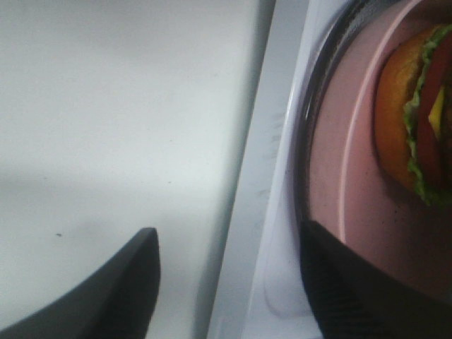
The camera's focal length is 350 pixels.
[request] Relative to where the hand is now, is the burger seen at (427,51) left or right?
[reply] Right.
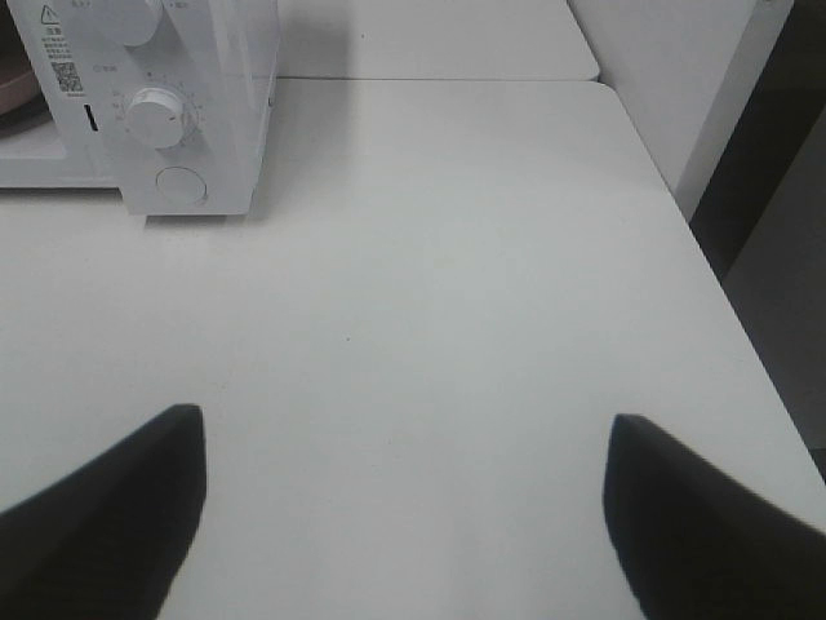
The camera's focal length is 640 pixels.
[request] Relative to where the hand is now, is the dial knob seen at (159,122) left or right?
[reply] Left.
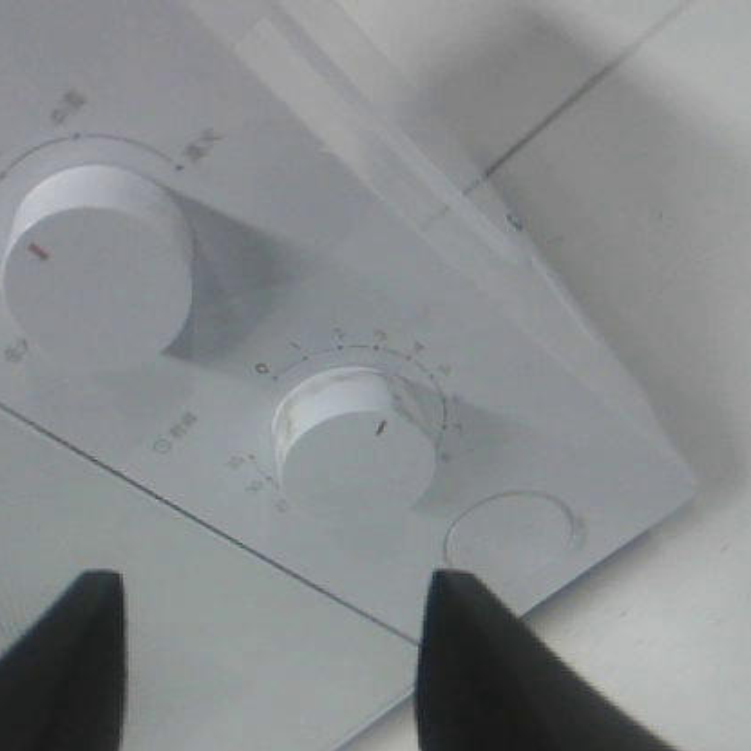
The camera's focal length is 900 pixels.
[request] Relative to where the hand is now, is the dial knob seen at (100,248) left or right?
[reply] Left.
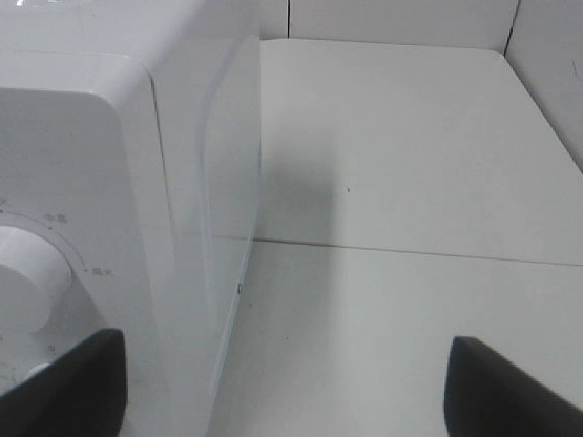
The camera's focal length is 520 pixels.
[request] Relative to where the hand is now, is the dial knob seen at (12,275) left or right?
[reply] Left.
